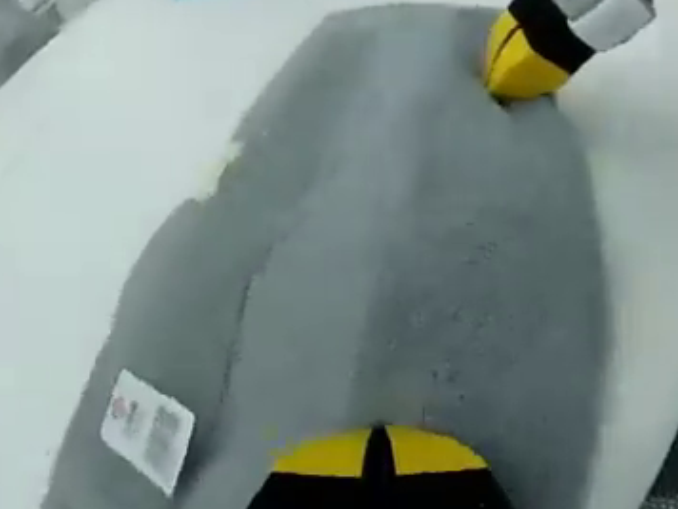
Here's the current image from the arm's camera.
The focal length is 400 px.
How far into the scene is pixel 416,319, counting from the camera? Around 134 mm.
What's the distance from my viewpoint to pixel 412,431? It's roughly 102 mm from the lens.
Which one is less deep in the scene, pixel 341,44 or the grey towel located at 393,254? The grey towel located at 393,254 sits closer.
